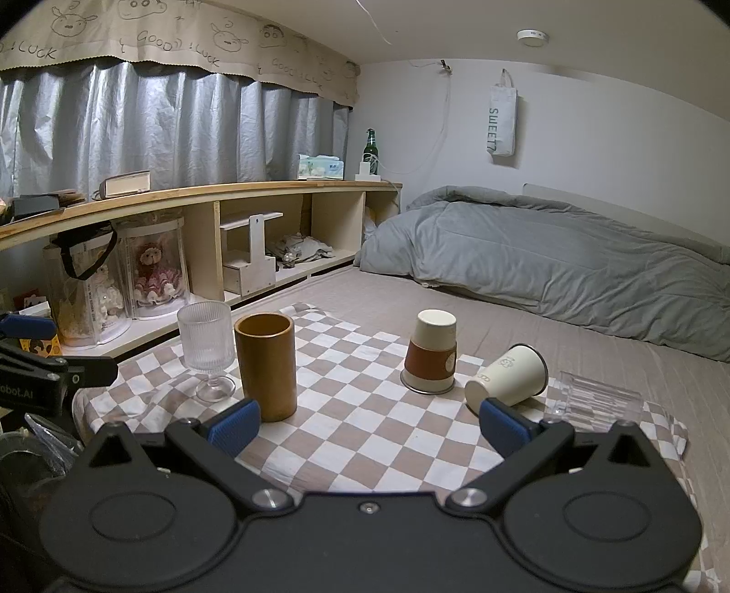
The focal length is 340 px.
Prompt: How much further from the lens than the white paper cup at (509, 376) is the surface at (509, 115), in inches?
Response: 27

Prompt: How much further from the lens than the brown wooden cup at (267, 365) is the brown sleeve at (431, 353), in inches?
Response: 4

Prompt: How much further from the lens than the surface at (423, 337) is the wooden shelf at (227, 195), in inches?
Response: 9

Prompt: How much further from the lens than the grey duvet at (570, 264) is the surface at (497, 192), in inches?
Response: 11

